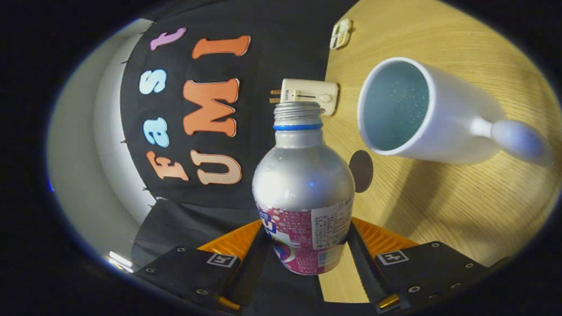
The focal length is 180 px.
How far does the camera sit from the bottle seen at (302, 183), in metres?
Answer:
0.094 m.
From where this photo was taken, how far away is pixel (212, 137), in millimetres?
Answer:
949 mm.
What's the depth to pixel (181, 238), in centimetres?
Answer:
107.8 cm.
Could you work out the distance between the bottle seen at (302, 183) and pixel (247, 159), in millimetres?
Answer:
981 mm.
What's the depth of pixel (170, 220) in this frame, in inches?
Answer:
46.3 in.
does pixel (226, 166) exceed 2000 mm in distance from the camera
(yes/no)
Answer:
No.
